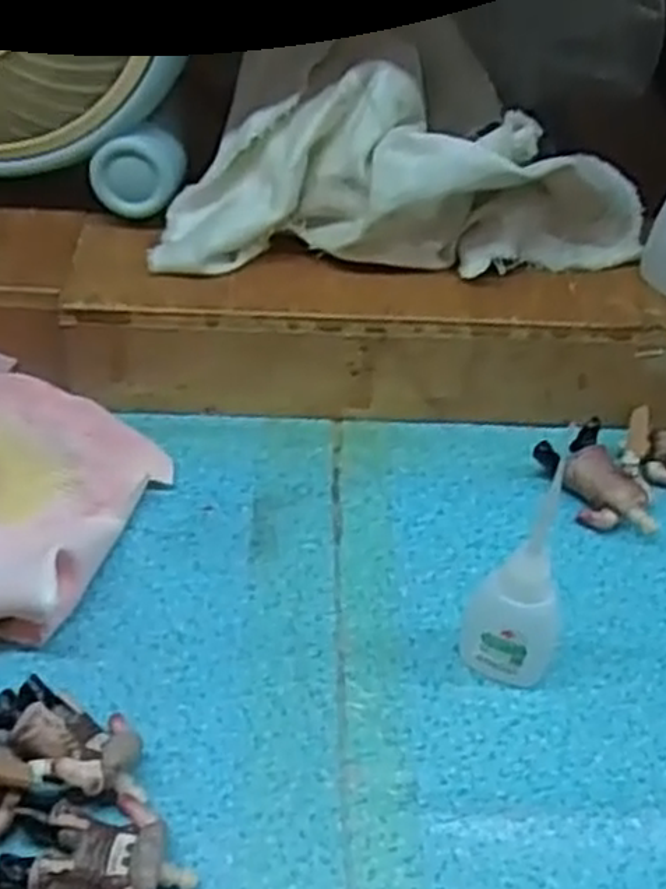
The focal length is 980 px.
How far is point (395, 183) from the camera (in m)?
0.43
